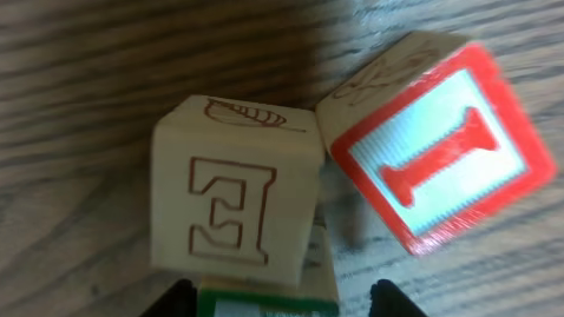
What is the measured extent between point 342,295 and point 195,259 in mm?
57

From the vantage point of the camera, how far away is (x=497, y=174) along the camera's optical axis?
67mm

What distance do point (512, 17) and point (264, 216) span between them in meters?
0.071

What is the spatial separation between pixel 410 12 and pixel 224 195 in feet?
0.191

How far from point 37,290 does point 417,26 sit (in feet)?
0.430

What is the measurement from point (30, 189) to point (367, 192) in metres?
0.092

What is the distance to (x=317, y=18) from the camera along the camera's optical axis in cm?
8.8

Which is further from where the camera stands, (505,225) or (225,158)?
(505,225)

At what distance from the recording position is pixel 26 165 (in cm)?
10.2

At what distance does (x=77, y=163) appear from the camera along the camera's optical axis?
10.1cm

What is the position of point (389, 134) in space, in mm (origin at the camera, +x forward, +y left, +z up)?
(65, -18, 4)

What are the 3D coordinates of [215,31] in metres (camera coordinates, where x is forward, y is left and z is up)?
(0.089, 0.015, 0.029)

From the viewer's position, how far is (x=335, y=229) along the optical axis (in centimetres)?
10.6

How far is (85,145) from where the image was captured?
0.326 ft

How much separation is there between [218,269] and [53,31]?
0.223ft

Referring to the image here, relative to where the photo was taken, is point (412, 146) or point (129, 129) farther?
point (129, 129)

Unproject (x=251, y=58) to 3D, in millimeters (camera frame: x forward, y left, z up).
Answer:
(91, 7, 24)

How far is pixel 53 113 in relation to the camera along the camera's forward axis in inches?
3.81

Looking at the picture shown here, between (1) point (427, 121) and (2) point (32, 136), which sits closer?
(1) point (427, 121)

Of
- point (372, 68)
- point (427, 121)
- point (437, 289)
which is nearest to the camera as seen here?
point (427, 121)

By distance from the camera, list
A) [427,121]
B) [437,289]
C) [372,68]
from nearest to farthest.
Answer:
[427,121], [372,68], [437,289]

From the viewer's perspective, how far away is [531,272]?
0.110m

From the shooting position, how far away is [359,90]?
7.9 centimetres
